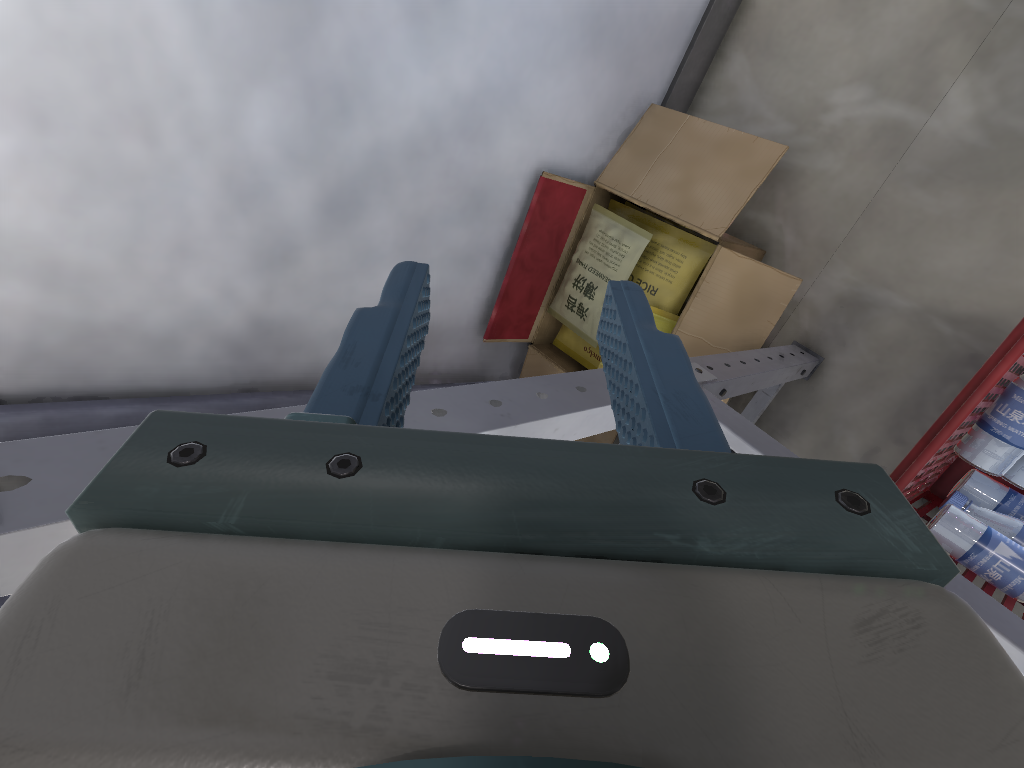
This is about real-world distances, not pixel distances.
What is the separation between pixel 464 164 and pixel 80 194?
45.2 cm

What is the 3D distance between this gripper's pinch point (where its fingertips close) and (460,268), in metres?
0.746

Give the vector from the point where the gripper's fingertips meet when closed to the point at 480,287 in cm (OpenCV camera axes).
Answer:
(-5.8, -14.6, 77.9)

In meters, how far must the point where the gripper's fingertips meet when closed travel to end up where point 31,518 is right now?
0.189

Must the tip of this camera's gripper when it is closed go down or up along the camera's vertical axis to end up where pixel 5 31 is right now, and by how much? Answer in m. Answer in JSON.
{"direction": "up", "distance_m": 0.255}

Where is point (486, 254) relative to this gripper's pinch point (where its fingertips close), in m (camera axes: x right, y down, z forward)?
(-0.045, -0.196, 0.740)

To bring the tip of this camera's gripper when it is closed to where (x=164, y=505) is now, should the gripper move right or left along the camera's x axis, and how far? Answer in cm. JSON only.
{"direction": "left", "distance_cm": 4.3}

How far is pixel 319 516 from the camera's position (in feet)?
0.211

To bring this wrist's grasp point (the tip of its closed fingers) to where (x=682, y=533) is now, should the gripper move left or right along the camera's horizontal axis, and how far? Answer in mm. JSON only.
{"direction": "right", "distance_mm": 20}

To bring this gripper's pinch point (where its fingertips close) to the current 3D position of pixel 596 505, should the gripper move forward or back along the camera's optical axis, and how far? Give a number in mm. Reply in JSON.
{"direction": "back", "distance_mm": 92}

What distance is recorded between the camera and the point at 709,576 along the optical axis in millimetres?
62

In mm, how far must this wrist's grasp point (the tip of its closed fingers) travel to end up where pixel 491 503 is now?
102

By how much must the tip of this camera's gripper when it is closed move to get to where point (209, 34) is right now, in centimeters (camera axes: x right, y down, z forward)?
(-28.8, -30.5, 33.8)

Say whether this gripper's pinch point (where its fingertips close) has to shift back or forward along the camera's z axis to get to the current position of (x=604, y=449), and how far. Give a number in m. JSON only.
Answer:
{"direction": "back", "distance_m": 0.083}

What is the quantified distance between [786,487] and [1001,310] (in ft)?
2.965

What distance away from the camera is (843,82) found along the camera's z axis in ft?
2.686

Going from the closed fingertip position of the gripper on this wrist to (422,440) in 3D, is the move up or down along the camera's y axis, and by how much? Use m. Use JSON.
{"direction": "down", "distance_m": 0.034}

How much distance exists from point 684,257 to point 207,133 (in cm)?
67.7

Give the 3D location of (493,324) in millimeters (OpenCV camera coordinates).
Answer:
(-34, -109, 971)

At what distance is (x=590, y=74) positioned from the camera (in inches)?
31.96
